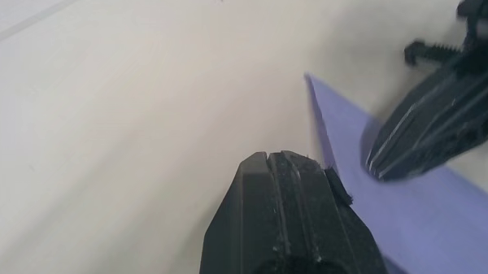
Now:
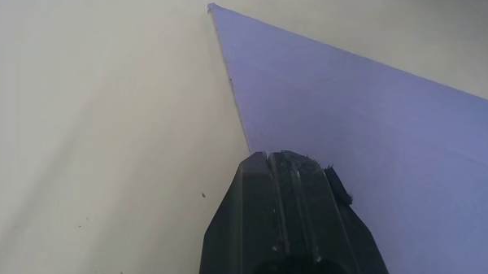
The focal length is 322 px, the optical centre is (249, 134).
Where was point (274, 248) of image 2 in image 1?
on the gripper
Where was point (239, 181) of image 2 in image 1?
on the gripper
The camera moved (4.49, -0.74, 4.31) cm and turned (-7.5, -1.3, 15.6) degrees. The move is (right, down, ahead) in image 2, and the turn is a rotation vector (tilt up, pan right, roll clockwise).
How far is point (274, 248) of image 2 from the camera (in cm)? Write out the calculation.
Same point in image 1: it moves with the camera, so can't triangulate
Depth ≈ 5.6 cm
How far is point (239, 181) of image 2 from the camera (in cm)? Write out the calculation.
Same point in image 1: it moves with the camera, so can't triangulate
Depth ≈ 7.0 cm
